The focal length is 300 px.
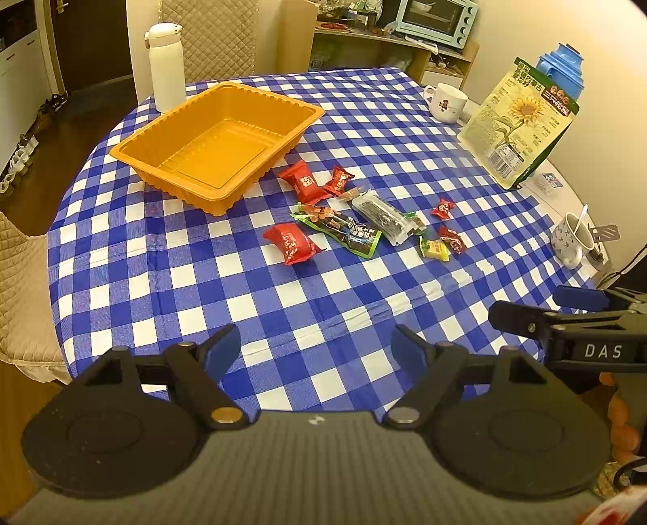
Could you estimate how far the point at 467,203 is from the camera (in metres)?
0.47

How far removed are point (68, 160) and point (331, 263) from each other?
2.09 metres

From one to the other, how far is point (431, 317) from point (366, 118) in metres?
0.44

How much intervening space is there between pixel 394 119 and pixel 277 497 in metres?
0.69

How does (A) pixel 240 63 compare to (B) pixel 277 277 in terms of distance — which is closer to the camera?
(B) pixel 277 277

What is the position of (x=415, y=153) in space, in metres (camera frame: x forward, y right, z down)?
(0.532, 0.190, -0.196)

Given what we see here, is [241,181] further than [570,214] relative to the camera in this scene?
No

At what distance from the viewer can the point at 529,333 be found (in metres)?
0.14

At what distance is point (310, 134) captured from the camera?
1.679 feet

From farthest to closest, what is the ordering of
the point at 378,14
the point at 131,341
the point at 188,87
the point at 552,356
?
1. the point at 378,14
2. the point at 188,87
3. the point at 131,341
4. the point at 552,356

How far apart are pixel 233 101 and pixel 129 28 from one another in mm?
1084

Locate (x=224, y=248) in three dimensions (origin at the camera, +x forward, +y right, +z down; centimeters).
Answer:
(34.5, -10.8, -0.9)

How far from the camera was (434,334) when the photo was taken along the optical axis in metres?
0.32

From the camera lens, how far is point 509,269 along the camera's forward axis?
394 millimetres

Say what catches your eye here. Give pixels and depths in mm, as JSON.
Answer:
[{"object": "empty orange plastic tray", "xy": [218, 141], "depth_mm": 465}, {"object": "blue-white checked tablecloth", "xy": [283, 299], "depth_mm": 320}]

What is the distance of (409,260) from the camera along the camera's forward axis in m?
0.38

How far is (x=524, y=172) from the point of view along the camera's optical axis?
1.592 feet

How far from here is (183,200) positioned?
1.223ft
